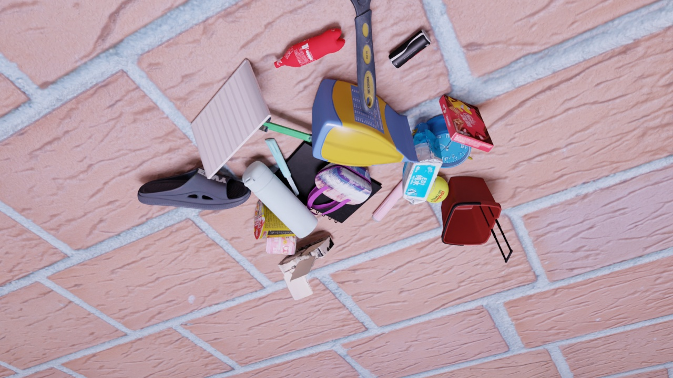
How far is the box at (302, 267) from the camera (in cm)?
126.6
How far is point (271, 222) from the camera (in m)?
1.161
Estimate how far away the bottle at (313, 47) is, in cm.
90.9
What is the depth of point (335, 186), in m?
1.105
